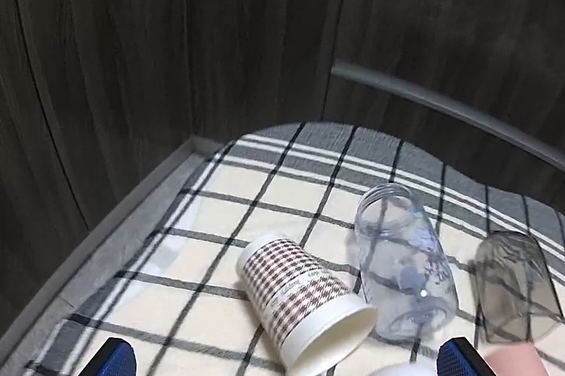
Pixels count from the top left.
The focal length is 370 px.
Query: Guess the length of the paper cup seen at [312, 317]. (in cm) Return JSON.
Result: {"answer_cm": 10.7}
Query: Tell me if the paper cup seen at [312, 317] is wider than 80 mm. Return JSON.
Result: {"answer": false}
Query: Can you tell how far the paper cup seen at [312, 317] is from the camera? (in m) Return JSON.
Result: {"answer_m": 0.213}
